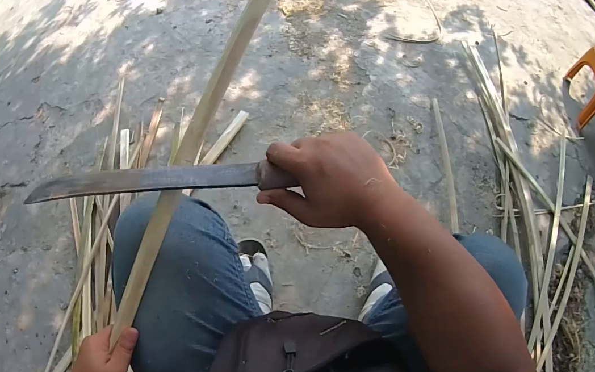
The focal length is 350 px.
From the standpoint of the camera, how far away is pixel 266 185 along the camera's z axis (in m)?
0.357

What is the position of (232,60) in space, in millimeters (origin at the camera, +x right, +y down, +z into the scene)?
(-69, -146, 380)

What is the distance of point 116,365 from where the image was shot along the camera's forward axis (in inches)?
12.86

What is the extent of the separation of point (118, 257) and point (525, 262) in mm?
953

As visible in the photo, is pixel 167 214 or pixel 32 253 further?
pixel 32 253

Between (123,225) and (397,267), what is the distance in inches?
12.72

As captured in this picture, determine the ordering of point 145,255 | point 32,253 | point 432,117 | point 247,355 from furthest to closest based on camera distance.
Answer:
point 432,117, point 32,253, point 145,255, point 247,355

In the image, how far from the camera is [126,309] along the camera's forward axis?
0.353m

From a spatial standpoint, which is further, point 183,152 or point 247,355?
point 183,152

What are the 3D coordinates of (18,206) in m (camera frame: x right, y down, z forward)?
(-0.797, 0.029, 0.774)

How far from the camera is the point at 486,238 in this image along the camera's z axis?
1.253 ft

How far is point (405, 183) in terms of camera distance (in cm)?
86.4

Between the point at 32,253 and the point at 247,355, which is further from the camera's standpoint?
the point at 32,253

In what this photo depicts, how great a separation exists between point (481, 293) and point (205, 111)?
34.0 cm

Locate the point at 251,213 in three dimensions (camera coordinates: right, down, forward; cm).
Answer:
(-10.9, 6.6, 82.4)

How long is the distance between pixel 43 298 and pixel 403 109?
110.4 cm

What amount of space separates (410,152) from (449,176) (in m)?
0.122

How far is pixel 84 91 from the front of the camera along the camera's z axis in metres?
0.972

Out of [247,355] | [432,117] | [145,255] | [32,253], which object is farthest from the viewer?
[432,117]

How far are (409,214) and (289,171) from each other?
12.4 centimetres

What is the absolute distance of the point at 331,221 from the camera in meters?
0.345

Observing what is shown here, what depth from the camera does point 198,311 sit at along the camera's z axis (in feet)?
1.224

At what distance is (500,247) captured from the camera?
372 mm
